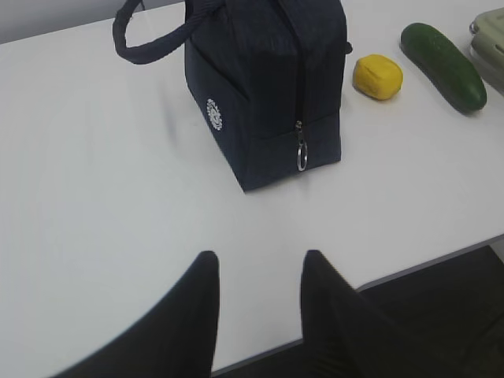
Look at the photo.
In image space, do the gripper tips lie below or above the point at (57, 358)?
above
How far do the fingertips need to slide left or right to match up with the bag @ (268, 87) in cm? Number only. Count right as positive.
+1.0
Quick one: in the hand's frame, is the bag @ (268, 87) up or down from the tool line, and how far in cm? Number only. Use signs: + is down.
-2.4
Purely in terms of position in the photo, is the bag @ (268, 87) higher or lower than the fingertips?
higher
